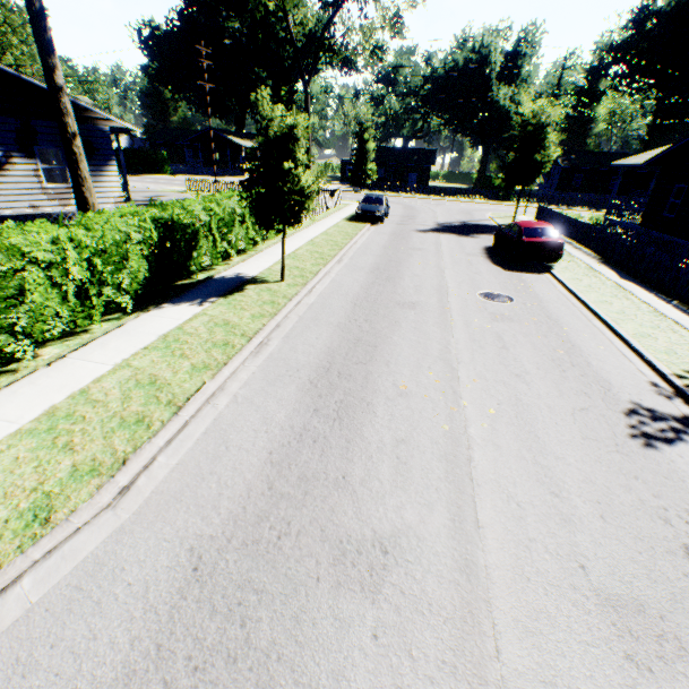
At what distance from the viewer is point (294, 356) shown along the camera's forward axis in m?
7.77

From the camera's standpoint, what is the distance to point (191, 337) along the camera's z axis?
8.07m

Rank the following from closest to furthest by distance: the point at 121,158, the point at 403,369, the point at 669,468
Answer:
the point at 669,468 → the point at 403,369 → the point at 121,158

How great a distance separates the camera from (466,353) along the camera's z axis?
8.29m

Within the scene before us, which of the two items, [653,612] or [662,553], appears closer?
[653,612]

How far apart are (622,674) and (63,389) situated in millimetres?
8050

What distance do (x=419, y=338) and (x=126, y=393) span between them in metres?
6.22

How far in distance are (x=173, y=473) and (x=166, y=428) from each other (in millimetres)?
847

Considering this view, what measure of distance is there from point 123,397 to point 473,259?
49.3 ft

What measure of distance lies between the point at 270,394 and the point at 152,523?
2761 mm

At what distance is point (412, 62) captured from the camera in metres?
66.7

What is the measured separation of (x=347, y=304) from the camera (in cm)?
1066

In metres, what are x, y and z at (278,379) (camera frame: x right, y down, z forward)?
(-1.26, 0.67, 6.97)

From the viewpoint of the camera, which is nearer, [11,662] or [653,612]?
[11,662]

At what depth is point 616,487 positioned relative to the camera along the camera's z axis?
197 inches

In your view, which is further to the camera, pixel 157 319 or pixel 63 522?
pixel 157 319

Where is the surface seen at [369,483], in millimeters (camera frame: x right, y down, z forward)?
(335, 1853, 4830)

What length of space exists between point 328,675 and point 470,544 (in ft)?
6.48

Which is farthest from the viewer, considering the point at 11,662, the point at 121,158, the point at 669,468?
the point at 121,158

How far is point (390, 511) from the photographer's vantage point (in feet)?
14.6

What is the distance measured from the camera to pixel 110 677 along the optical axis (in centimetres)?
294

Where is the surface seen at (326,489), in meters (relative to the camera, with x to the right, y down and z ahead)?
(-0.23, 1.88, 4.72)

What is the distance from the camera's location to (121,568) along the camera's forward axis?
146 inches
